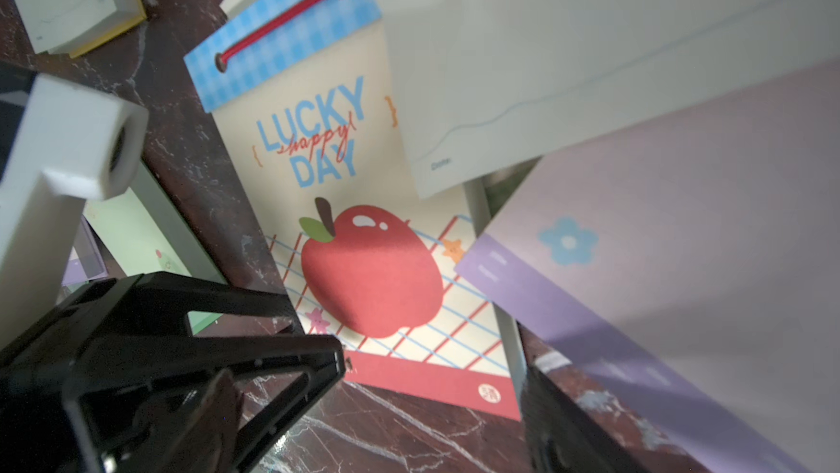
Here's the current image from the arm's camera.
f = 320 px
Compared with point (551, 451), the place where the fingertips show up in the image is higher.
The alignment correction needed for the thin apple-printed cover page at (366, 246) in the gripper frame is 0.004 metres left and 0.023 metres up.
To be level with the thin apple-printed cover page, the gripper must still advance 0.034 metres.
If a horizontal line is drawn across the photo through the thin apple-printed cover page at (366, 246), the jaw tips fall below it.
